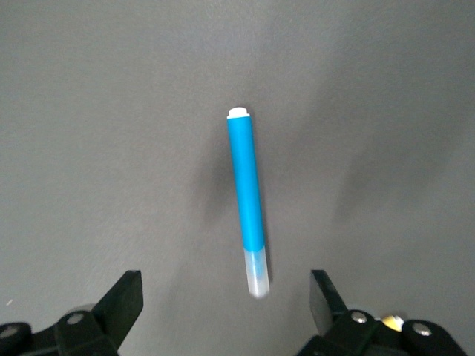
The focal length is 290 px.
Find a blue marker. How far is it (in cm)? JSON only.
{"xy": [240, 124], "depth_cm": 18.1}
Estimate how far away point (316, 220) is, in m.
0.206
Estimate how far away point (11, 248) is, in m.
0.213
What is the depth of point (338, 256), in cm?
21.1
